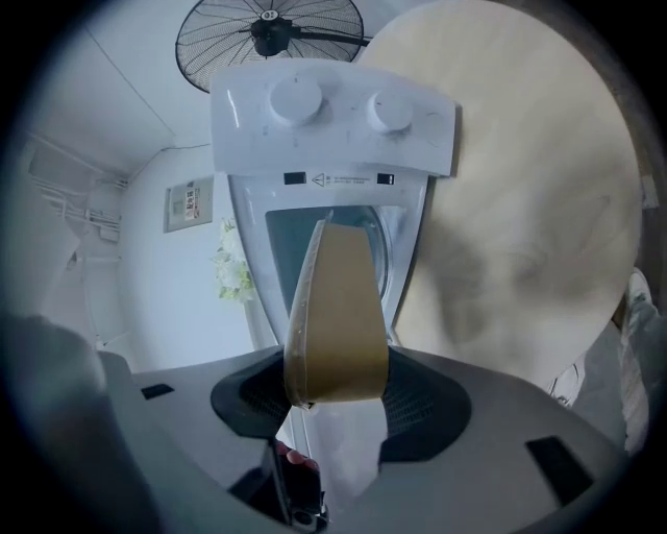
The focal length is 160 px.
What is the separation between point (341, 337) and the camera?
0.083 meters

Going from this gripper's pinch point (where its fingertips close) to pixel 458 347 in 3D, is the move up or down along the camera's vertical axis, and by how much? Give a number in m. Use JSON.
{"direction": "down", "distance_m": 0.064}

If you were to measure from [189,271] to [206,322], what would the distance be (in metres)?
0.454

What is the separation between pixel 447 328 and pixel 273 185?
30.4 centimetres

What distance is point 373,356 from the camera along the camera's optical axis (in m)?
0.079

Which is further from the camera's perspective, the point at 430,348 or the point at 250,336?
the point at 250,336

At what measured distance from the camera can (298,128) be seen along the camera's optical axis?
99mm

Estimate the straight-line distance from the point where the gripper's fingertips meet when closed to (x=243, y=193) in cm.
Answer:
16.1

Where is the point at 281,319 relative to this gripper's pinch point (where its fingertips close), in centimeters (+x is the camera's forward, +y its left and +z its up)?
(13.4, 8.1, -2.9)

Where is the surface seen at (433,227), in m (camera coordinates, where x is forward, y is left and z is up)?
(0.216, -0.148, 0.063)

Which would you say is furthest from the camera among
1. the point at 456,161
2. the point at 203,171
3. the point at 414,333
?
the point at 203,171

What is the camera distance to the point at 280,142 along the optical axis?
10.4cm

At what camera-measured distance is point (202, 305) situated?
1063mm

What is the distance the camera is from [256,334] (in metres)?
1.268

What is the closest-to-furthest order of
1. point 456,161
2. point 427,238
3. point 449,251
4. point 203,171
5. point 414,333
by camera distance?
point 456,161
point 449,251
point 427,238
point 414,333
point 203,171

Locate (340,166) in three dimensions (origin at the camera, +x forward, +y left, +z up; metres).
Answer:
(0.149, -0.004, 0.108)

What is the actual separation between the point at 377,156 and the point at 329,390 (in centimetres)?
19.9

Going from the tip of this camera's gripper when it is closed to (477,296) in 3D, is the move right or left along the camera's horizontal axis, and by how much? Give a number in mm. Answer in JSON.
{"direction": "right", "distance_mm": 181}

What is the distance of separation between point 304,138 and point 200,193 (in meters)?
1.606

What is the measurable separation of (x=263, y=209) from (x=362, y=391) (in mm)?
182

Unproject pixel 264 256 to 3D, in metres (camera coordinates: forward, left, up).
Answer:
(0.184, 0.089, 0.016)

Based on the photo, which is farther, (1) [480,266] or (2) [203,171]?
(2) [203,171]

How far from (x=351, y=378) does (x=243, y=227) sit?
174mm

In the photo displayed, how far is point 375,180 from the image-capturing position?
171 mm

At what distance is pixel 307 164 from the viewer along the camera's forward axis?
0.133 metres

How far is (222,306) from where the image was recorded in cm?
110.3
